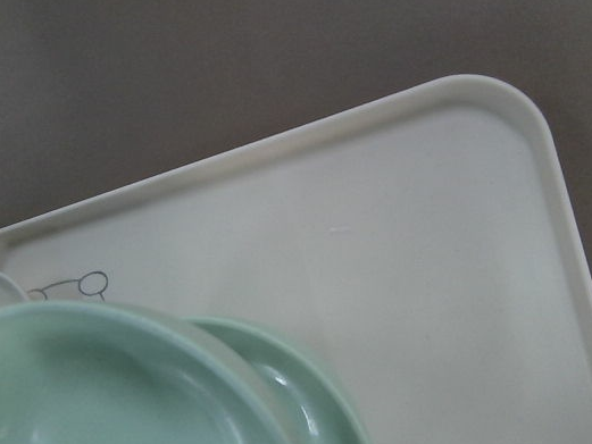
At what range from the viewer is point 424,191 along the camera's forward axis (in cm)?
22.9

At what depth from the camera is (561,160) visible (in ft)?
0.712

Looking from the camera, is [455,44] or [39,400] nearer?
[39,400]

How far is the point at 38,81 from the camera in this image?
280mm

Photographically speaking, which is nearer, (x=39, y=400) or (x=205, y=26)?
(x=39, y=400)

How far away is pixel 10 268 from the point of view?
0.288m

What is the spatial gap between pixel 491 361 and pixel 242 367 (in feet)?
0.346

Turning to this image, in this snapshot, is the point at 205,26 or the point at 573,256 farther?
the point at 205,26

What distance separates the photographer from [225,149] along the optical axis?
254 mm

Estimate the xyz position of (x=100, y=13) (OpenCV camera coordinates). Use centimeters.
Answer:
(-10.0, -10.7, 26.8)

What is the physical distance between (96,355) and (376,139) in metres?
0.146

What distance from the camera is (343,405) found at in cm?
23.9

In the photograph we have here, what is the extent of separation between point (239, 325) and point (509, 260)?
0.124 metres

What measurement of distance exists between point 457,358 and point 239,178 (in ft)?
0.418

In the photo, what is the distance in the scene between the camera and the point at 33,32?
27.9cm

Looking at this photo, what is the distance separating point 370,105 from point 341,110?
1.5 cm

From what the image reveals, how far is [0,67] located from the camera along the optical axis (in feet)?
0.939

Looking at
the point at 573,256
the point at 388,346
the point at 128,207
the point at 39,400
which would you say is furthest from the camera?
the point at 128,207

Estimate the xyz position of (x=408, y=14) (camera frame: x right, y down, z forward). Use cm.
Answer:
(4.8, -8.9, 23.0)

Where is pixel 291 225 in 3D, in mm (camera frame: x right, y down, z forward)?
(-2, 2, 246)

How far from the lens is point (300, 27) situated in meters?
0.242

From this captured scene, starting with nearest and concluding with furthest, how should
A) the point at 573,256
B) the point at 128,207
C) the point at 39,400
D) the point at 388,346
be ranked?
the point at 39,400
the point at 573,256
the point at 388,346
the point at 128,207

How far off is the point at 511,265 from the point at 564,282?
0.021 m
